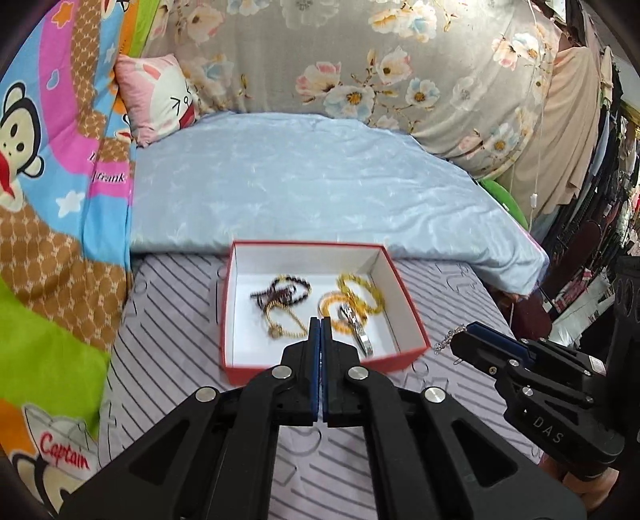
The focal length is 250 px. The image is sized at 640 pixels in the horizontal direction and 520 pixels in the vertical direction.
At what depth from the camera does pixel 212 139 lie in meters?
0.66

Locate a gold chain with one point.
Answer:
(280, 326)

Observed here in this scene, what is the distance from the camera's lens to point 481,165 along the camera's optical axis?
101.4 centimetres

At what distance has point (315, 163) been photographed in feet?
2.08

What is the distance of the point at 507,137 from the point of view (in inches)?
33.19

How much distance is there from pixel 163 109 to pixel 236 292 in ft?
2.31

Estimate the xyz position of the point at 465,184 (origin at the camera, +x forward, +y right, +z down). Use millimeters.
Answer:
(893, 625, -324)

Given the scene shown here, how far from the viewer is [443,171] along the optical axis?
0.93 meters

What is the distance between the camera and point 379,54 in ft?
2.37

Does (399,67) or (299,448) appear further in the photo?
(399,67)

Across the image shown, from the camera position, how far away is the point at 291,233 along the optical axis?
1.317ft

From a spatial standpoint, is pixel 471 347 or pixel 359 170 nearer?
pixel 471 347

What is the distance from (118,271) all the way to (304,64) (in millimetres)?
953

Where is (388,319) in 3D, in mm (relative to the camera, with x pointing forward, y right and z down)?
(350, 102, 88)

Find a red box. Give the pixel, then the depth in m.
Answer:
(395, 362), 0.254 m

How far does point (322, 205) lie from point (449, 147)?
0.96m

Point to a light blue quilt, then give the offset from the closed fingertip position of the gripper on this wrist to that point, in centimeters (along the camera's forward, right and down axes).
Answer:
[300, 180], offset (41.1, -4.4, -21.6)

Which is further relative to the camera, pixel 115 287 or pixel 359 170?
pixel 359 170

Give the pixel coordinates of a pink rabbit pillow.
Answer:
(160,96)

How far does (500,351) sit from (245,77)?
1.10m

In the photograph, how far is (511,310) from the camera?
760 mm
